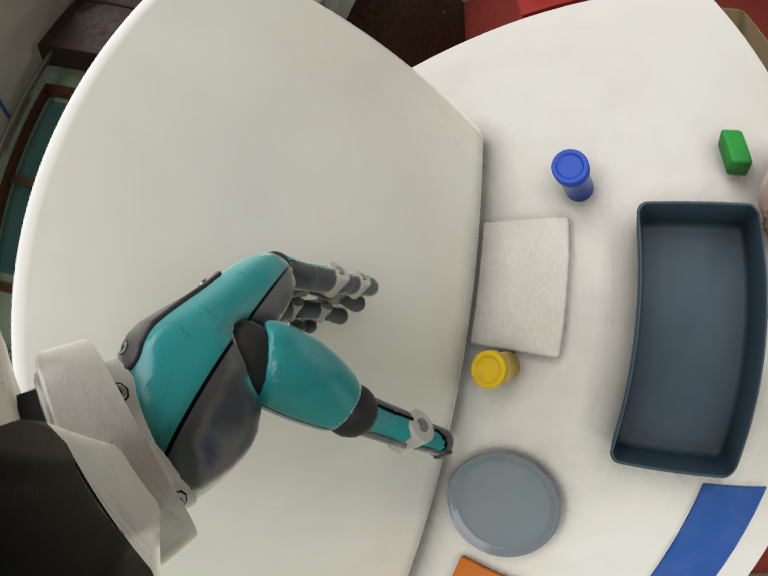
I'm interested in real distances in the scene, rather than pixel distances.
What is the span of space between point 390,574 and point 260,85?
559mm

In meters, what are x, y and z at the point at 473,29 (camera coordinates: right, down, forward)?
(0.664, -1.917, 1.478)

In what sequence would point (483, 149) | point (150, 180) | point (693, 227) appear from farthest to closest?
point (483, 149)
point (693, 227)
point (150, 180)

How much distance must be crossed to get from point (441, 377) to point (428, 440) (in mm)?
231

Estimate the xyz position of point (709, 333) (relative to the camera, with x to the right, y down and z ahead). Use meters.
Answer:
(0.290, 0.041, 0.138)

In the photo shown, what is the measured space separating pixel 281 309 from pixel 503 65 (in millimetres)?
501

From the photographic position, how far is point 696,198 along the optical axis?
0.508 ft

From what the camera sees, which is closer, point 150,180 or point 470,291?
point 150,180

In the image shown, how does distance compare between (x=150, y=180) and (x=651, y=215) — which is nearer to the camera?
(x=150, y=180)

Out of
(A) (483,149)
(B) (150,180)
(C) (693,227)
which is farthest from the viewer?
(A) (483,149)

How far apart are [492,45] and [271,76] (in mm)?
437

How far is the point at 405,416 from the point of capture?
0.250 feet

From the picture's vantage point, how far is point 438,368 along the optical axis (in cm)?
29.1

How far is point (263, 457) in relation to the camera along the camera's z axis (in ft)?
0.541

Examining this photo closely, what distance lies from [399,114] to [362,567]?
495 millimetres

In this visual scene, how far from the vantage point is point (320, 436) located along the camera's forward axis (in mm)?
197

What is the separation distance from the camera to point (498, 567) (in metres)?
0.225

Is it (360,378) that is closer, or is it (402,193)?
(360,378)

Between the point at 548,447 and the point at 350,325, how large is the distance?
24.3 centimetres

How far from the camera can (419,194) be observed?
0.849ft

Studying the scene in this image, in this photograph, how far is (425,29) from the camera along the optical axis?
1220mm

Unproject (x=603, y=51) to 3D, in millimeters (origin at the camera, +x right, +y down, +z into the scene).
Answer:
(298, -322, 218)

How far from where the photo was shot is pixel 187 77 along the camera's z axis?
0.380 feet
